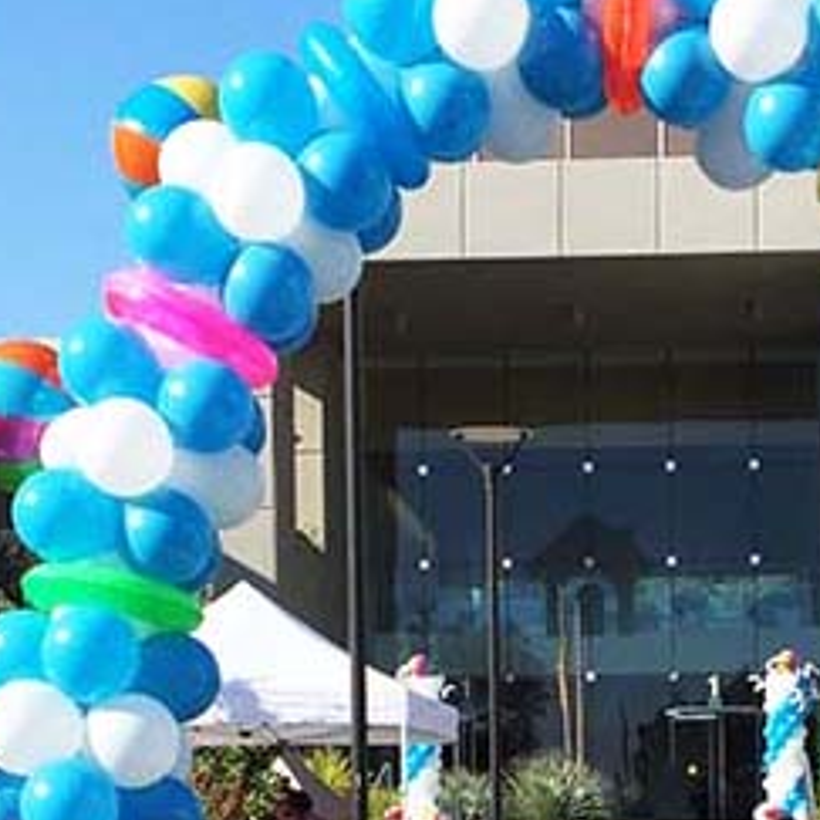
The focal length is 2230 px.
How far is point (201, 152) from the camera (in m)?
8.164
